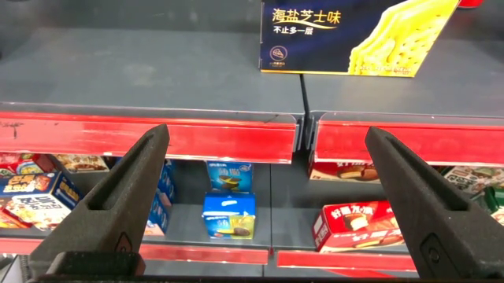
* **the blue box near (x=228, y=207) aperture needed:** 3.8 inches
